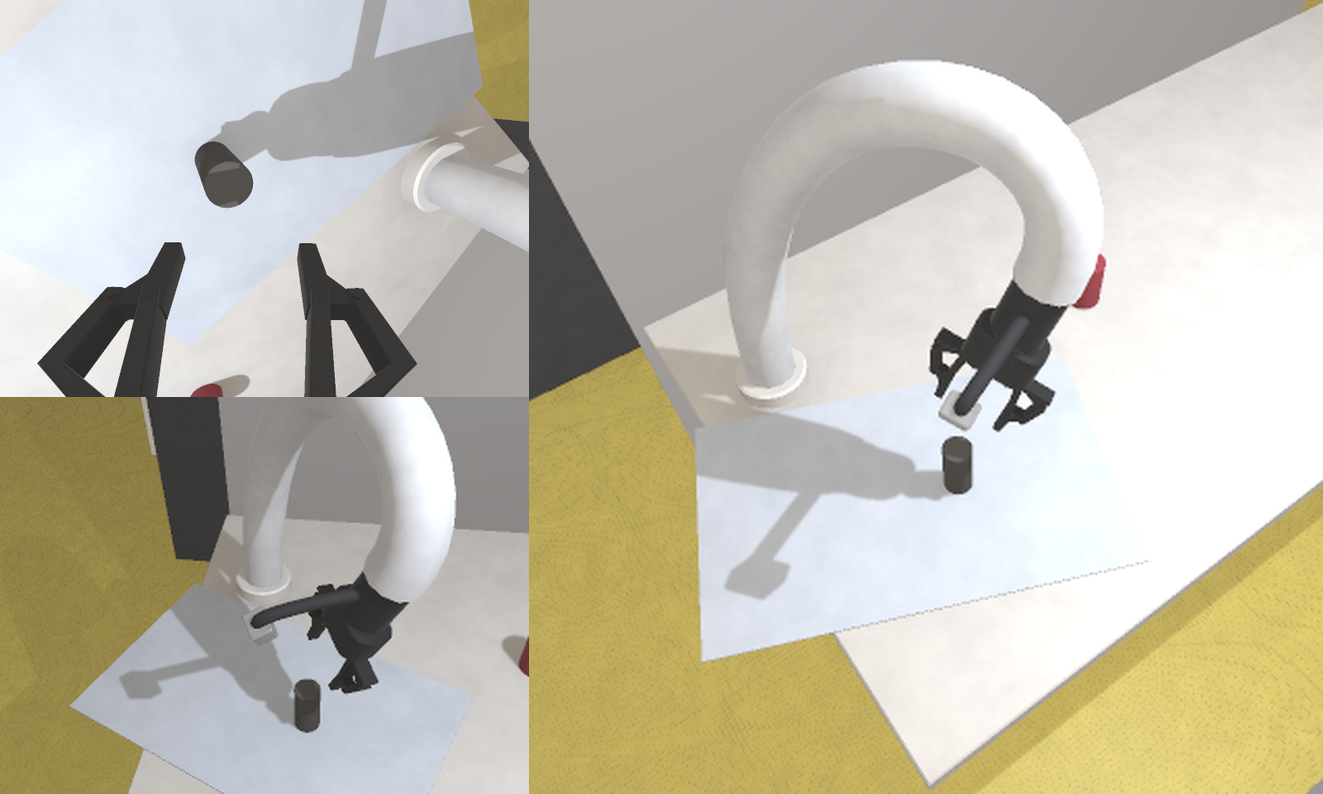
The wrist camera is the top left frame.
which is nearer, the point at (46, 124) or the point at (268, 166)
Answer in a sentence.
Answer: Of the point at (46, 124) and the point at (268, 166), the shallower in depth is the point at (46, 124).
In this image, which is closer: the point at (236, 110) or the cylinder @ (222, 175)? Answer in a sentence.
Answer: In the depth comparison of the point at (236, 110) and the cylinder @ (222, 175), the closer one is the cylinder @ (222, 175).
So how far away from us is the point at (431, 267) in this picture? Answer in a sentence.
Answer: The point at (431, 267) has a depth from the camera of 41.4 centimetres.
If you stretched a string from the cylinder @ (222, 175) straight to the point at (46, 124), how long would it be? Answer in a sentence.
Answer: The segment joining the cylinder @ (222, 175) and the point at (46, 124) has a length of 13.3 centimetres.
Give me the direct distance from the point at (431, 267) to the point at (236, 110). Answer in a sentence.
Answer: A string stretched from the point at (431, 267) to the point at (236, 110) would measure 40.1 centimetres.
